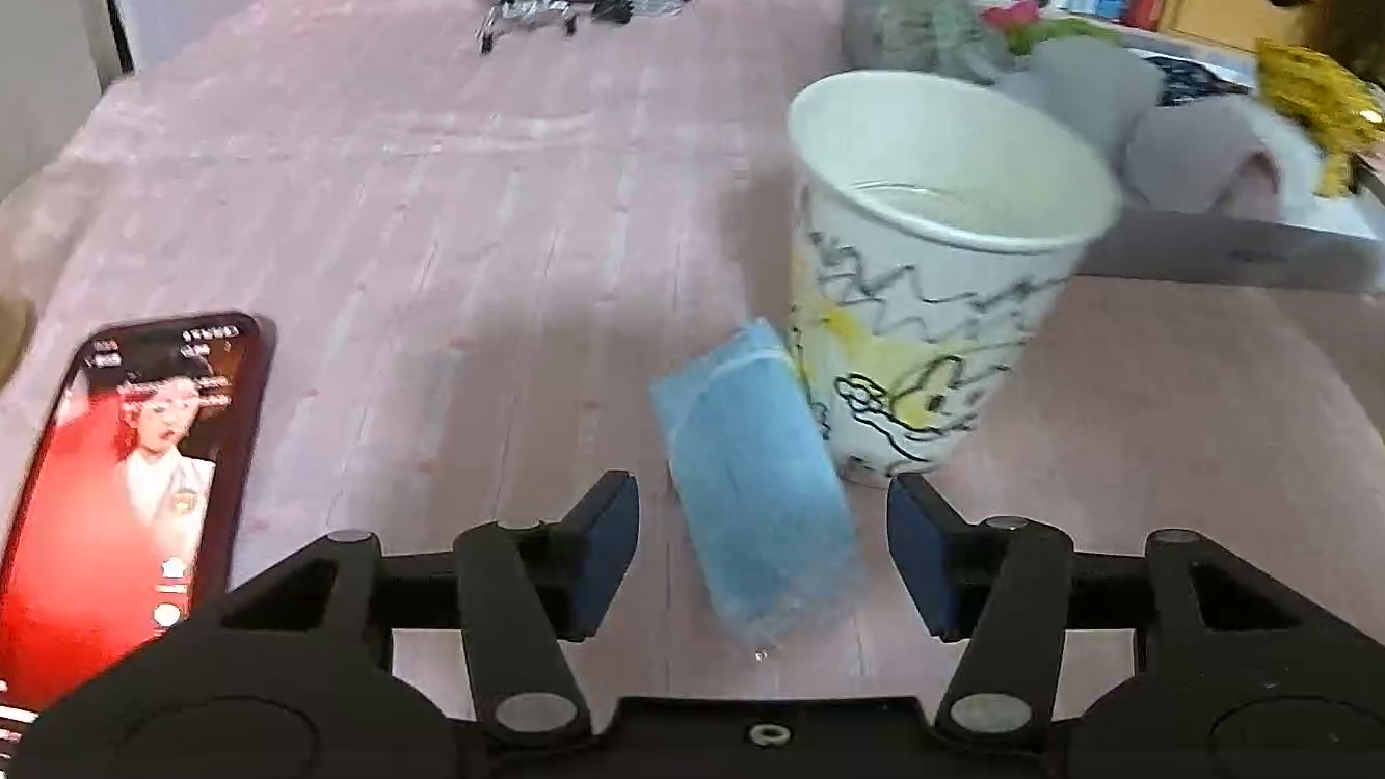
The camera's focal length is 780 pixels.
Which way, rightward or leftward in the camera's view, must the doodled paper cup be slid to knock into the phone?
Answer:
leftward
If you packed items into a bag while scanning the picture left to right, would the doodled paper cup go in after the phone?
Answer:
yes
If the picture were flipped upside down, would the doodled paper cup be above the phone?
Answer:
no
Discarding the one that sits higher in the picture, which of the doodled paper cup or the phone is kept?
Answer:
the phone
